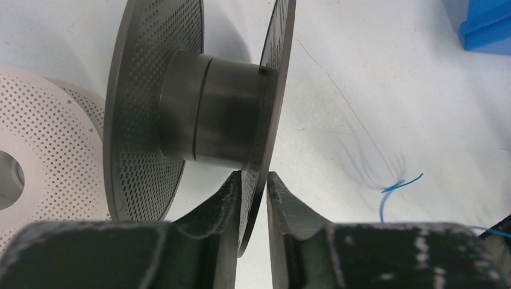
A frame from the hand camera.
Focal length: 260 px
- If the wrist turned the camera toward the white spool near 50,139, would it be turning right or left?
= left
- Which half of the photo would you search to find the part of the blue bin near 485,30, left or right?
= right
